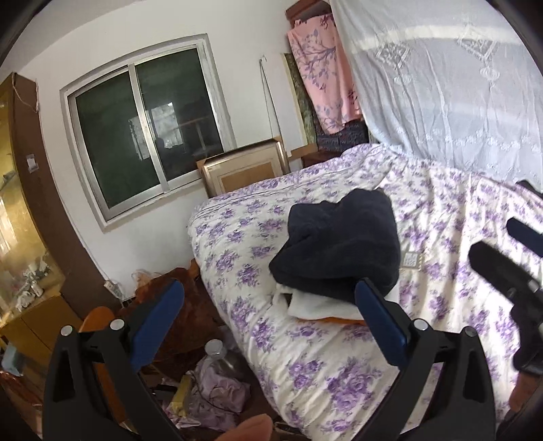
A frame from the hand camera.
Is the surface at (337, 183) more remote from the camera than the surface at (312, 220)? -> Yep
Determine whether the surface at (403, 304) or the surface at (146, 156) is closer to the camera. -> surface at (403, 304)
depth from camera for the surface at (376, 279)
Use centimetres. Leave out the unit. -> 19.8
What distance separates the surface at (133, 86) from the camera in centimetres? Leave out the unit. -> 102.8
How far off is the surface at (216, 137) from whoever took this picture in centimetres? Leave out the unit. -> 148.5
